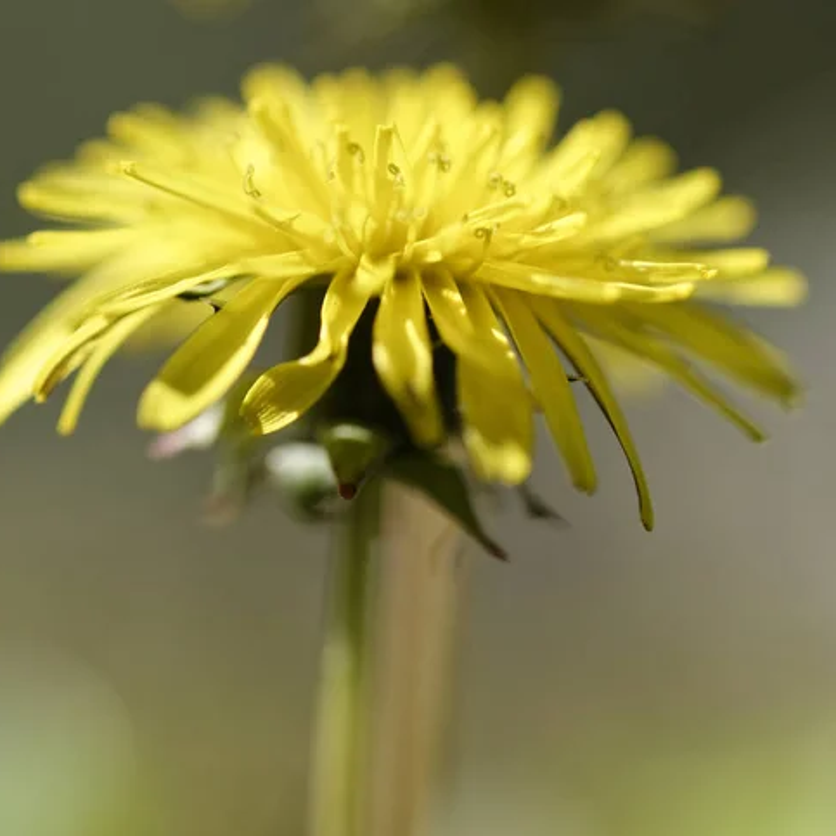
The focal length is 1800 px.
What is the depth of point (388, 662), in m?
0.10
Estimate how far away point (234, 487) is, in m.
0.09
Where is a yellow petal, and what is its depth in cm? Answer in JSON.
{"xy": [63, 329], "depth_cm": 8.7}
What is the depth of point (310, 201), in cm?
8.4
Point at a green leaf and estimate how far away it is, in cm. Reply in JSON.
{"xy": [443, 492], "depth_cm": 8.2}
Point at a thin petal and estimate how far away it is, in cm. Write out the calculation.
Pixel: (598, 393)
Edge pixels: (542, 298), (653, 525)
Span in the image = √((653 - 542)² + (525 - 298)²) = 253 px
Actual span ≈ 1.1 cm
Distance = focal length · actual span / span in the image = 1800 · 1.1 / 253 = 7.8 cm
